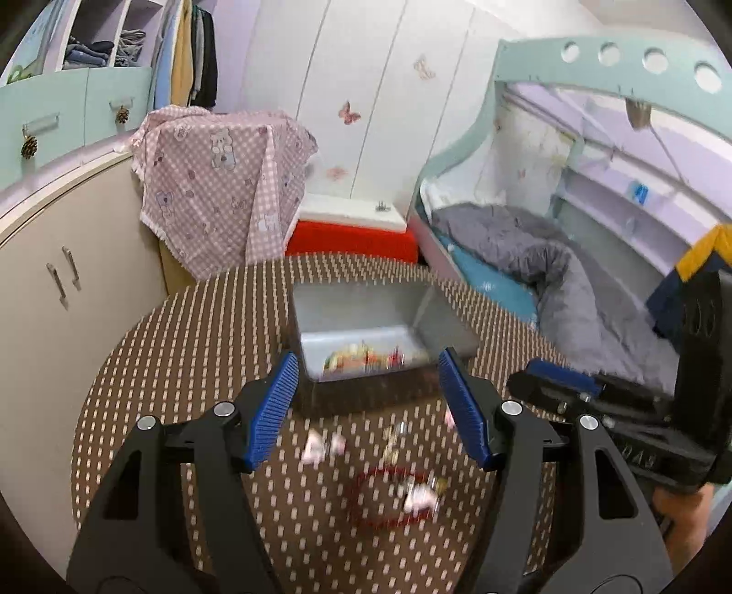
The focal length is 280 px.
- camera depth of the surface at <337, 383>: 168 millimetres
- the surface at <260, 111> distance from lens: 1134 millimetres
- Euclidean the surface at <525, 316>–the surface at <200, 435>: 1045 millimetres
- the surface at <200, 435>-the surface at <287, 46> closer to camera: The surface at <200, 435>
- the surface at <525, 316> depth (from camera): 902 millimetres
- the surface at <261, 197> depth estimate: 762 millimetres
